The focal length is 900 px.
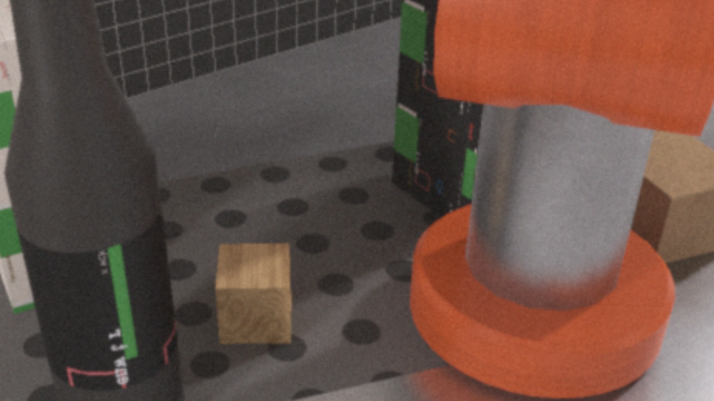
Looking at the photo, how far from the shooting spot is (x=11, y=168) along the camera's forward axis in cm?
32.9

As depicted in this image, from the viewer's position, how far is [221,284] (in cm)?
44.4

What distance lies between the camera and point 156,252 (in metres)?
0.361

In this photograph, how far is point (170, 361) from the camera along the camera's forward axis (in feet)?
1.298

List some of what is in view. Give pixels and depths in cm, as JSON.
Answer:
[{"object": "bottle", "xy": [87, 202], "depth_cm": 32.4}, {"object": "cube", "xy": [253, 293], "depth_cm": 44.5}]

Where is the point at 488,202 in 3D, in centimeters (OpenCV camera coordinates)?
(6.1, 0.1, 43.0)

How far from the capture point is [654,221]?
0.519 metres

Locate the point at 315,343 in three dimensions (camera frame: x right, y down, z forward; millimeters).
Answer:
(-22, 74, 465)

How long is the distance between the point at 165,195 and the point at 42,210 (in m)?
0.252

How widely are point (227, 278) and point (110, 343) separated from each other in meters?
0.095

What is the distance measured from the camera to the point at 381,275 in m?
0.514

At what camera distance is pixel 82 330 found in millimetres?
357

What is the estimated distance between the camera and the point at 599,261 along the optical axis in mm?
429
